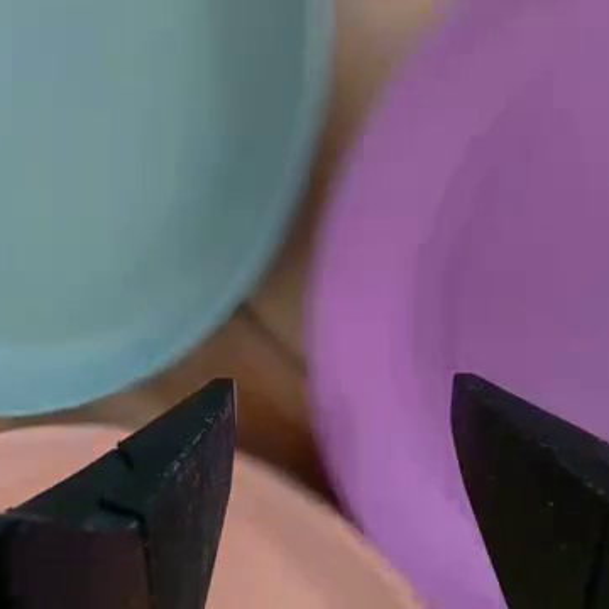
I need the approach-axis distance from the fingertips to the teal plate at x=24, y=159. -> That'd be 4.6 cm.
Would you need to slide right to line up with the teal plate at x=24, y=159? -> No.
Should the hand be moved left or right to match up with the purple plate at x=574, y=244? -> Right, as far as I can tell.
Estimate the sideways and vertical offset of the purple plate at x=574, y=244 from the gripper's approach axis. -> Move the gripper 5.7 cm right and 2.3 cm up.
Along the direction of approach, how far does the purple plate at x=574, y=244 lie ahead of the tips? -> It's 3.2 cm.
